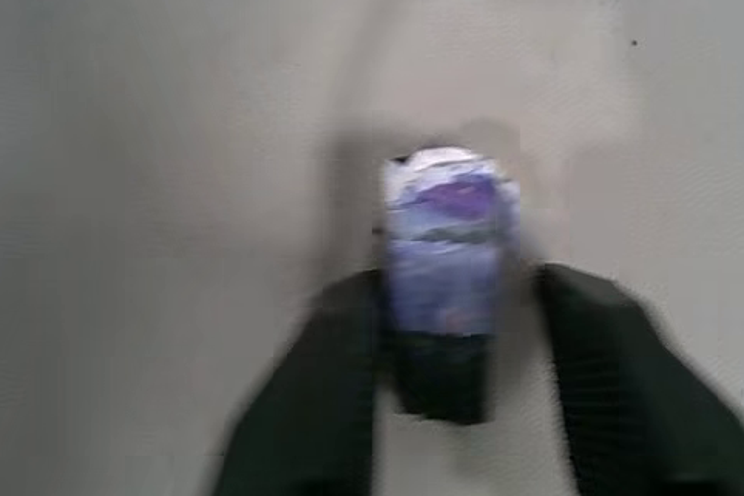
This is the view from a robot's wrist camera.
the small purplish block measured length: 0.041 metres
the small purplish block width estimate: 0.017 metres
